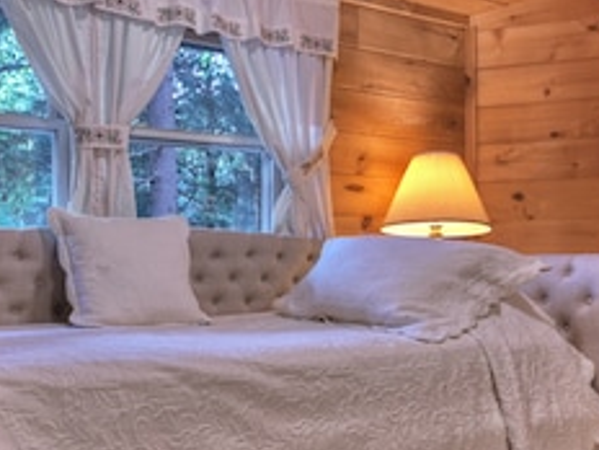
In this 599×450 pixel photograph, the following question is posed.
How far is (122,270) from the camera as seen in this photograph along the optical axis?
2258 mm

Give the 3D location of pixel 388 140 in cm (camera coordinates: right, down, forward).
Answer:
(38, -38, 367)

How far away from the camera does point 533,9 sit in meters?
3.94

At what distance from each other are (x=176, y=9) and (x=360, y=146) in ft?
3.69

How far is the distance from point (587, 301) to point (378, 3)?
73.9 inches

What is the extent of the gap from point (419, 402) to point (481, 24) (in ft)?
8.80

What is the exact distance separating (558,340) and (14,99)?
1.83 meters

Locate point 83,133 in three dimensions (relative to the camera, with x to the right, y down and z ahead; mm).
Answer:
(-736, -309, 2547)

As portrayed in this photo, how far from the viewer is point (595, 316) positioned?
2266 mm

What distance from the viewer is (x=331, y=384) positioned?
1651 millimetres

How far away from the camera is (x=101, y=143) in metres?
2.57

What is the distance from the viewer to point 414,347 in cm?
186

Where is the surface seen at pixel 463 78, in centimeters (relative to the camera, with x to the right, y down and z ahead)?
(78, -71, 404)

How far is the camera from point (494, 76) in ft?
13.2

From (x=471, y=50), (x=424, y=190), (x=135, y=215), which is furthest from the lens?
(x=471, y=50)

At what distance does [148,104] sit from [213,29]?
0.37 m

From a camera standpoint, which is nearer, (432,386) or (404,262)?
(432,386)

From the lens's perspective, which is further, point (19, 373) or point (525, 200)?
point (525, 200)

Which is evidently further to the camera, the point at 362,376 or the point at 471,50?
the point at 471,50

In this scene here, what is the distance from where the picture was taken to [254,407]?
151cm

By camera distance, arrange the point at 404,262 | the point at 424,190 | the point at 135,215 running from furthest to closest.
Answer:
the point at 424,190, the point at 135,215, the point at 404,262

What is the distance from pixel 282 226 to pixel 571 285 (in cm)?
120

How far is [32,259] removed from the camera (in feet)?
7.47
